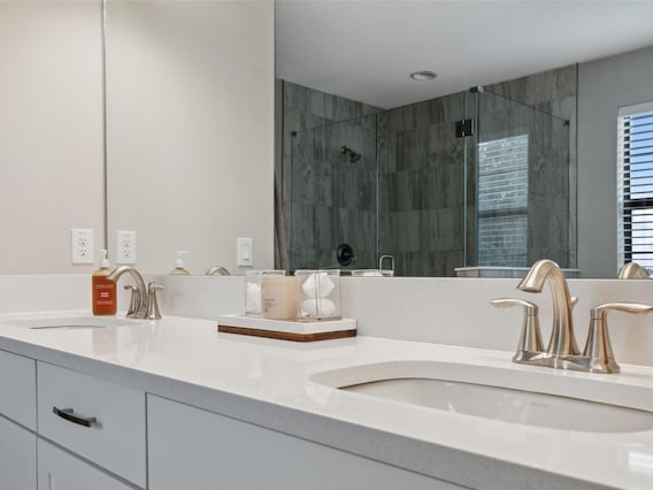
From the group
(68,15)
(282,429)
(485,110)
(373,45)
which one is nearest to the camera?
(282,429)

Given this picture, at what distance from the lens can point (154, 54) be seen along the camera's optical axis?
2.15 meters

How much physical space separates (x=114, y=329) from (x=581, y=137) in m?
1.18

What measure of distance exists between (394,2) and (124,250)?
4.11 feet

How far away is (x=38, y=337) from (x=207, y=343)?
40 centimetres

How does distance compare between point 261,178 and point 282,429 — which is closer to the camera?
point 282,429

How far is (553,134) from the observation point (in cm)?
102

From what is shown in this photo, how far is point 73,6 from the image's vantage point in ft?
6.78

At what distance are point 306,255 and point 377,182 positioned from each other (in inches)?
12.2

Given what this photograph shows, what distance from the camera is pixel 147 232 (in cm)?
207

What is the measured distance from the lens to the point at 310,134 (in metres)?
1.48

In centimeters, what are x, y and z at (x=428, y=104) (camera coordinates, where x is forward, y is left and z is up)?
(120, -20, 28)

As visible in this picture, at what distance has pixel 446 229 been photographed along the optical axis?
45.9 inches

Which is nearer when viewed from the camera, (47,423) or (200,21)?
(47,423)

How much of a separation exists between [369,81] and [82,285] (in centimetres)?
126

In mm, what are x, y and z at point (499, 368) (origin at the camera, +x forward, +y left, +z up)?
(935, -265, -189)

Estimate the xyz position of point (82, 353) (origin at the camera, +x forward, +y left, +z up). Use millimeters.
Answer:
(1080, 434, -193)

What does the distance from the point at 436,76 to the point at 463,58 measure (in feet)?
0.21

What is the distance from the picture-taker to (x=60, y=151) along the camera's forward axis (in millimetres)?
2001

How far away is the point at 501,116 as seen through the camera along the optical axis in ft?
3.63

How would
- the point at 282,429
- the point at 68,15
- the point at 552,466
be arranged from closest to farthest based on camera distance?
the point at 552,466 < the point at 282,429 < the point at 68,15

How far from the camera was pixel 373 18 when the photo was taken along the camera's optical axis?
1.36 meters

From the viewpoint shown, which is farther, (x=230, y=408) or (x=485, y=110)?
(x=485, y=110)
